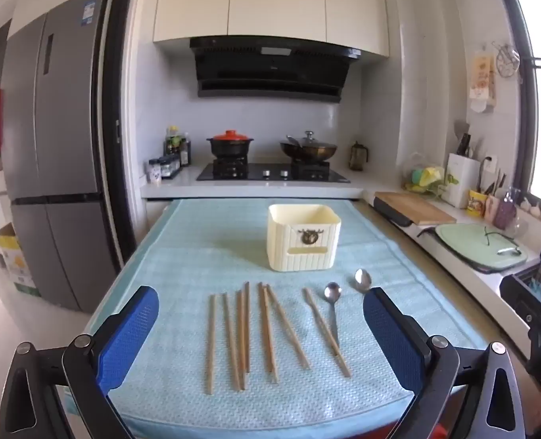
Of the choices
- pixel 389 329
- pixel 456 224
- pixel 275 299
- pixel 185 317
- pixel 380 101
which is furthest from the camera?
pixel 380 101

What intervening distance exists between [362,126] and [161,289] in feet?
4.959

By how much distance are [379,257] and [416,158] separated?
0.767 m

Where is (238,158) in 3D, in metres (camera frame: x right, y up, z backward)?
(-0.167, 0.318, -1.247)

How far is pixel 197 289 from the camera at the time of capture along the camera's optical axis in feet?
1.622

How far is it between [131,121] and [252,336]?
0.912 meters

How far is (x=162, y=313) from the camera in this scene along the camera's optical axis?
415 millimetres

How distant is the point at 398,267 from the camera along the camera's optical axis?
59.4 centimetres

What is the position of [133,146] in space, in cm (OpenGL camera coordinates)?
(-56.4, 30.4, -87.0)

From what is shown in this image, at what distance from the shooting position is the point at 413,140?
3.600ft

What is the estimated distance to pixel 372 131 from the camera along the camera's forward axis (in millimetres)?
1357

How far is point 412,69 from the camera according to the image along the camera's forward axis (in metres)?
0.947

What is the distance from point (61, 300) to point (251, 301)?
5.012ft

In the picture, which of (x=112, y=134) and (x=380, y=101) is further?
(x=380, y=101)

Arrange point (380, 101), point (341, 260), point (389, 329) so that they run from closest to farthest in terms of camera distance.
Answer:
point (389, 329) → point (341, 260) → point (380, 101)

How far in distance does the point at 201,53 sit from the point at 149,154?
60.7cm

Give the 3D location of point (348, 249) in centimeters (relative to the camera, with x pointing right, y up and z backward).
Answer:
(22.7, -8.6, -68.3)

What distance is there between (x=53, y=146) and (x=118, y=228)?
53.9cm

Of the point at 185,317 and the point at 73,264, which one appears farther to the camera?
the point at 73,264

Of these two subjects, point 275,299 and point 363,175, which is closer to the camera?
point 275,299

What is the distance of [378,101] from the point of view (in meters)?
1.230

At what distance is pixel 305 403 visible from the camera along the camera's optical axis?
0.866 ft

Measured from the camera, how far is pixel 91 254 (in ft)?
3.287
